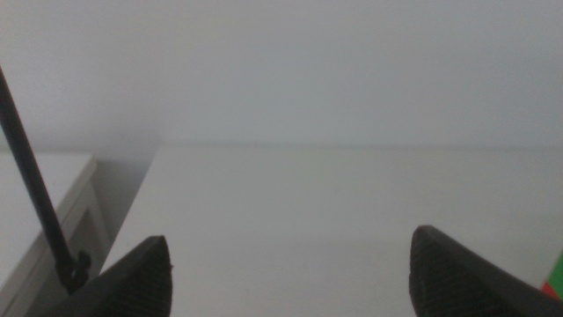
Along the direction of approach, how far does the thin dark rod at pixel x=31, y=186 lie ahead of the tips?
approximately 29.2 centimetres
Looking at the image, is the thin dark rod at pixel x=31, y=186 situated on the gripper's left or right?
left
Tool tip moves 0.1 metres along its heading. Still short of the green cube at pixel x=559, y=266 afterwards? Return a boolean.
true
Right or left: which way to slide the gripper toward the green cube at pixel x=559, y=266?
right
